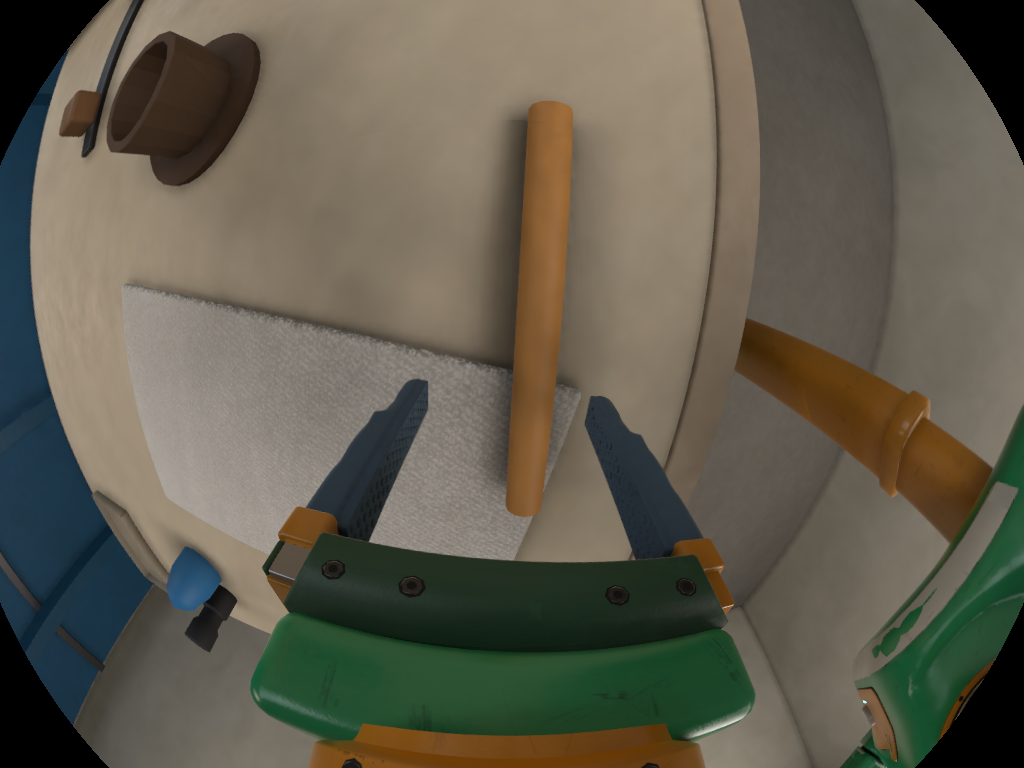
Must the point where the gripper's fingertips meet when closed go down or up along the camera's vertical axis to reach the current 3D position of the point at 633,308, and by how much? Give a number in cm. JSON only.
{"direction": "up", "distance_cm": 5.9}

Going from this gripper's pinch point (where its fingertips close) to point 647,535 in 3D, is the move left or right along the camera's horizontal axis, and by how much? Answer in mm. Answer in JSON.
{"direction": "right", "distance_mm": 41}

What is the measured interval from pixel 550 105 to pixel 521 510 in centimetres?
25.1

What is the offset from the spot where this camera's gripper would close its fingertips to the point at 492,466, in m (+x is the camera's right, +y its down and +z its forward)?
(-0.012, 0.050, 0.071)

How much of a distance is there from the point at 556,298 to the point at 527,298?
1.6 centimetres

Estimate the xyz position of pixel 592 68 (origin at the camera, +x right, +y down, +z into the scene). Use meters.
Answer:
(0.052, -0.205, 0.145)

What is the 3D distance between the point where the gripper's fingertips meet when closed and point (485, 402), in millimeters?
53

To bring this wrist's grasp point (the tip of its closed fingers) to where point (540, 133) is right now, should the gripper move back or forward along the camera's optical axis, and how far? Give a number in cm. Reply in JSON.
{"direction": "back", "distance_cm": 2.3}

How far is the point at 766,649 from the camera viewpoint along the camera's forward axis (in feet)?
4.412

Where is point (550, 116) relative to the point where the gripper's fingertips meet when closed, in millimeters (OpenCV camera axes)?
(23, -154, -28)

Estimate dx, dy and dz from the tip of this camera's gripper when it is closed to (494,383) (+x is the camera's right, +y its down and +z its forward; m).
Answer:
(-0.009, -0.010, 0.046)

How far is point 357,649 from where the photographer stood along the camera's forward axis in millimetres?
35

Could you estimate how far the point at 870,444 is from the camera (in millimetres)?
242

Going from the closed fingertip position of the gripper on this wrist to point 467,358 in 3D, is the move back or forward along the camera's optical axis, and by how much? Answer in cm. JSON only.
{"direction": "forward", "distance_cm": 5.2}

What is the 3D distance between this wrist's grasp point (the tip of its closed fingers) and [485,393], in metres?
0.051

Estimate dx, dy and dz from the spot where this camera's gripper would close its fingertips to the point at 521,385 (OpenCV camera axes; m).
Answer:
(0.007, -0.009, 0.024)

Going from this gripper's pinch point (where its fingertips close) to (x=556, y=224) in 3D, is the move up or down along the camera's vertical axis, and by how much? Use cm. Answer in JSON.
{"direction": "up", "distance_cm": 9.3}

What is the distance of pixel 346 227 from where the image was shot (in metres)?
0.184

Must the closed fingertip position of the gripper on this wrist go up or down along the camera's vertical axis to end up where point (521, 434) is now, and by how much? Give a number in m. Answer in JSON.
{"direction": "down", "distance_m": 0.021}

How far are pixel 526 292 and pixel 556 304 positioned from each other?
0.017m
